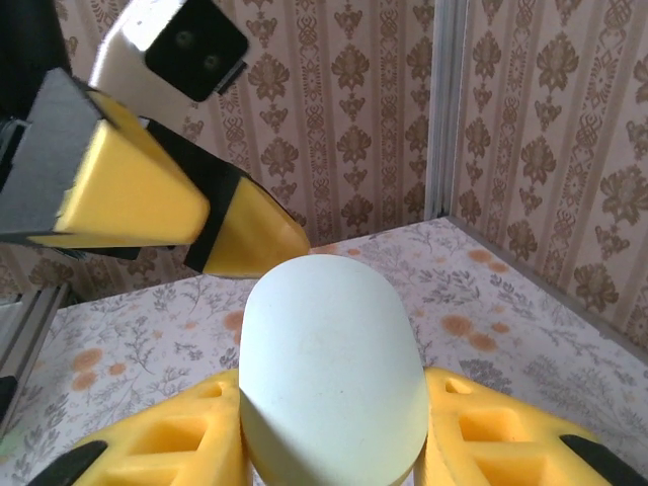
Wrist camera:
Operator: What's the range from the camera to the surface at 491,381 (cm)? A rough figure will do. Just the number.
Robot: 44
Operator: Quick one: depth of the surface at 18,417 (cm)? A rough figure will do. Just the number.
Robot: 45
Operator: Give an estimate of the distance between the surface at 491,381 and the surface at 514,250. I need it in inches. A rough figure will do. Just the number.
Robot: 12
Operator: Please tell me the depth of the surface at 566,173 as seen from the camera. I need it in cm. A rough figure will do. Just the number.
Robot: 55
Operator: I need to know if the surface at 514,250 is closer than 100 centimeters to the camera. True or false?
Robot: true
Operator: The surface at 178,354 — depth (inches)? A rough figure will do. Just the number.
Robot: 20
